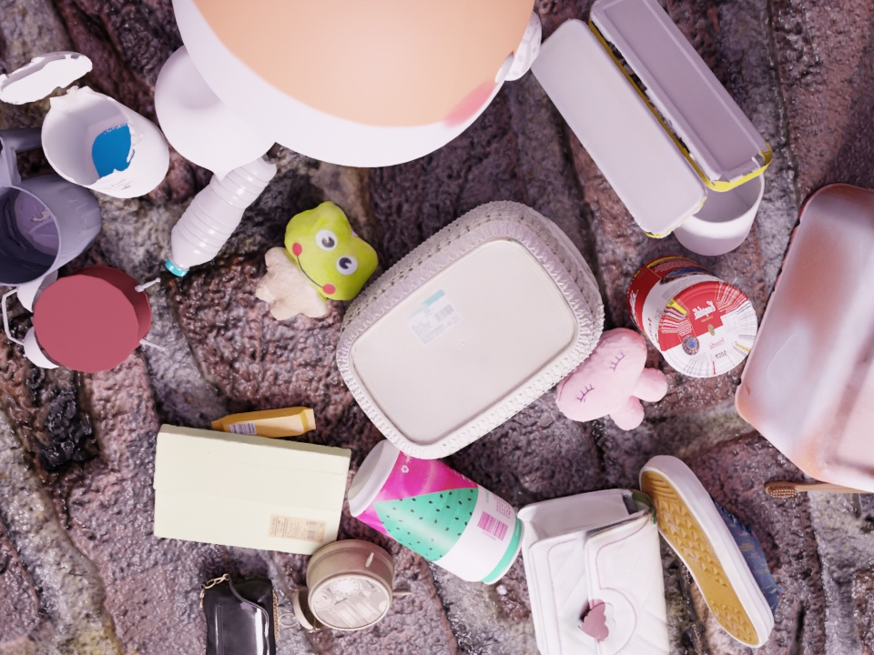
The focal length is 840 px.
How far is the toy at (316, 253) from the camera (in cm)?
77.4
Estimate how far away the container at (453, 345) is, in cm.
74.9
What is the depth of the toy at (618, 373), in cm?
82.6
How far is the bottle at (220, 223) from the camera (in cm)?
75.2
